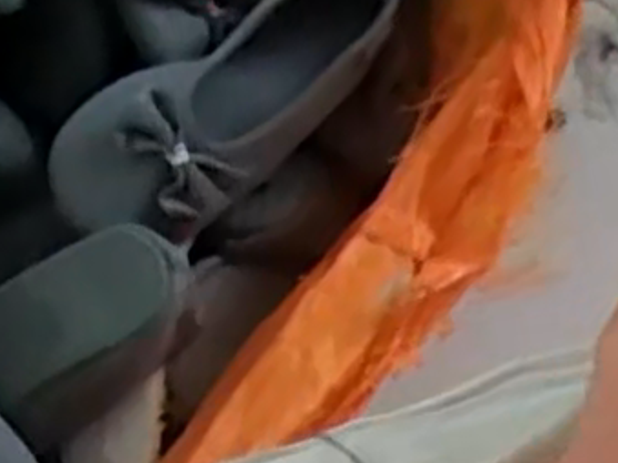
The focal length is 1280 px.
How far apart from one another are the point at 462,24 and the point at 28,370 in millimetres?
364

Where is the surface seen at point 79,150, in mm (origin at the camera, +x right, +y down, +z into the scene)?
(-124, -44, 688)

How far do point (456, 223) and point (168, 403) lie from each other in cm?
19.8

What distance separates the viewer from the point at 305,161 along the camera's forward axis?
2.602ft

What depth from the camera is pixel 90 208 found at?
710 millimetres

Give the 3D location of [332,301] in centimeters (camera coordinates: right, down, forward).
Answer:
(1.1, 3.4, 62.4)

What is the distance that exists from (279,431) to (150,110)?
0.640 ft

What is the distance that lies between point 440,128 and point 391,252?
0.075 metres

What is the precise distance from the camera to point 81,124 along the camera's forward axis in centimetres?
68.7

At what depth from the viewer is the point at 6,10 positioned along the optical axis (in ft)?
2.504

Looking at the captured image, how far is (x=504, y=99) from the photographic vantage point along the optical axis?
65.3 centimetres

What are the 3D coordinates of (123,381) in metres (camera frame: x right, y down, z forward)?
(-0.102, 0.083, 0.702)

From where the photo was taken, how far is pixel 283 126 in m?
0.728

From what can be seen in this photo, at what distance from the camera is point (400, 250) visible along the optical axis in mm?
647

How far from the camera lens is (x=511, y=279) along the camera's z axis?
62.8 cm

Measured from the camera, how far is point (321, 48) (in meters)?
0.759
